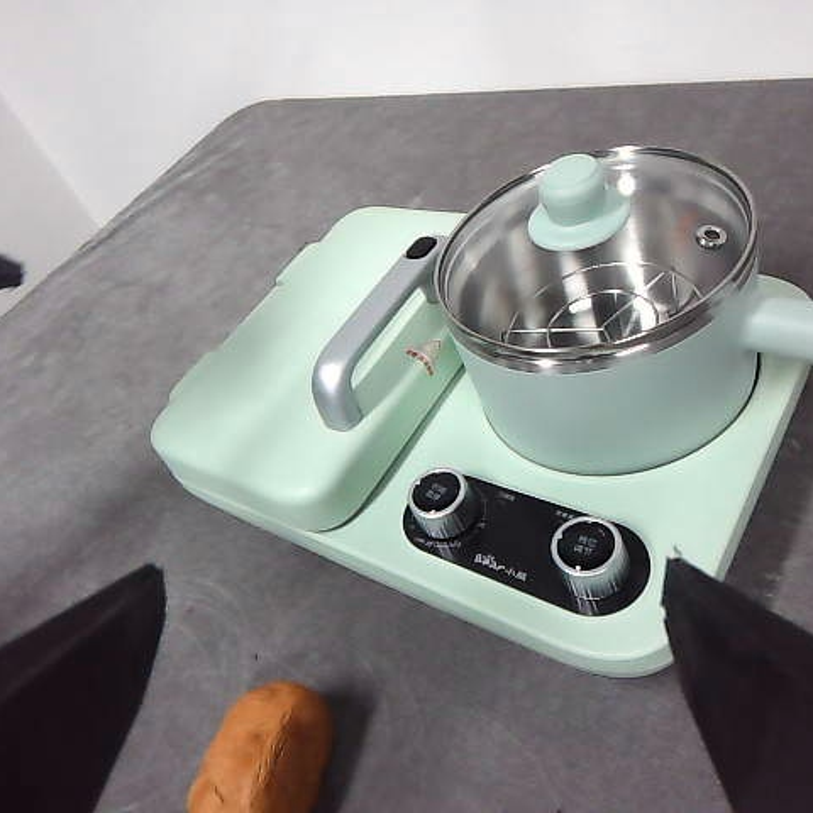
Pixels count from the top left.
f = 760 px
Input: Is the potato less than 200 mm from where the fingers end?
Output: No
